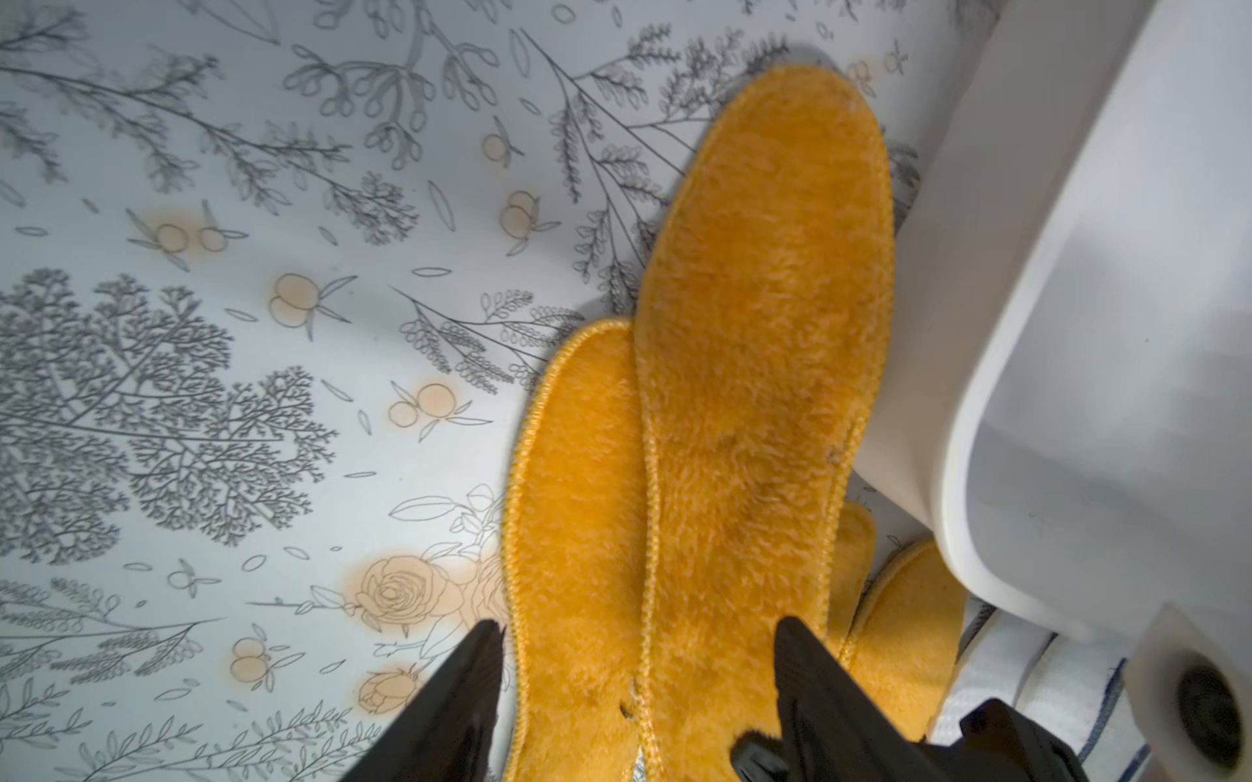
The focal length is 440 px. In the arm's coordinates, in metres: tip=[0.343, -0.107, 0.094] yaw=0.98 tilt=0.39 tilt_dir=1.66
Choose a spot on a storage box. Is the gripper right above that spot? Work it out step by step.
Storage box: at (1083, 339)
Spot straight below the gripper: (573, 494)
Error right in the picture ≈ 0.246 m
Error up in the picture ≈ 0.046 m
Picture right, in the arm's axes = (cos(yaw), sin(yaw)) = (cos(0.98), sin(0.98)) = (0.557, 0.830)
Picture up, in the arm's axes = (-sin(yaw), cos(yaw)) = (-0.830, 0.557)
Move = error right * picture right + error up * picture up = 0.246 * (0.557, 0.830) + 0.046 * (-0.830, 0.557) = (0.099, 0.230) m
Goal = tip + move = (0.343, -0.107) + (0.099, 0.230) = (0.442, 0.123) m
Distance to move = sqrt(0.099^2 + 0.230^2) = 0.250 m
Lined up (within 0.02 m)? 0.250 >= 0.02, so no
